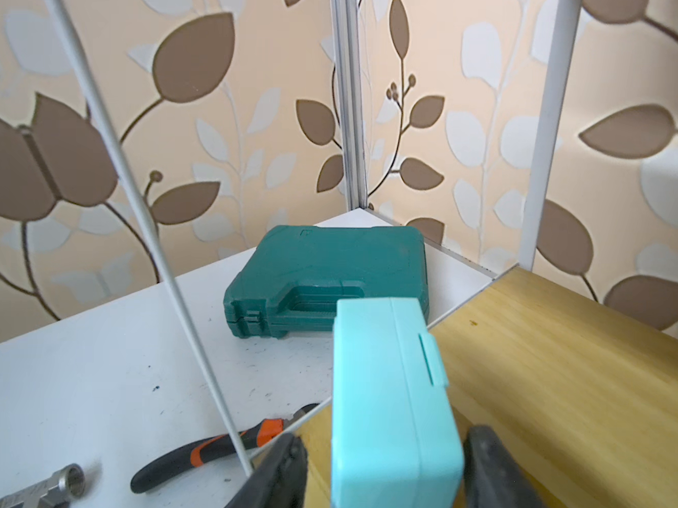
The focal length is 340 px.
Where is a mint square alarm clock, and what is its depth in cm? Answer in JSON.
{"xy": [389, 424], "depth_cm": 8.4}
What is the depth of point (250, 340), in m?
0.43
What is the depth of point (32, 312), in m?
0.50
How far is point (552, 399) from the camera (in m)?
0.16
